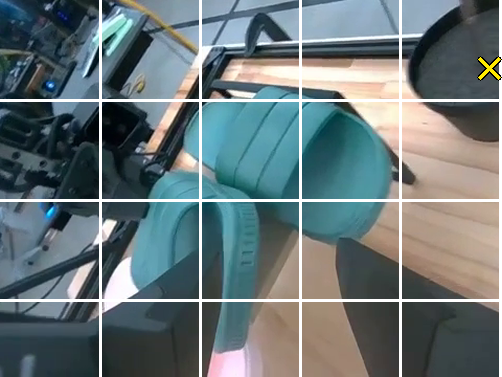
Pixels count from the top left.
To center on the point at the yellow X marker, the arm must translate right.
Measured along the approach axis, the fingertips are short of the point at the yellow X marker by 0.221 m.
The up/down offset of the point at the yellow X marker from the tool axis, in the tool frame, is 0.054 m up.
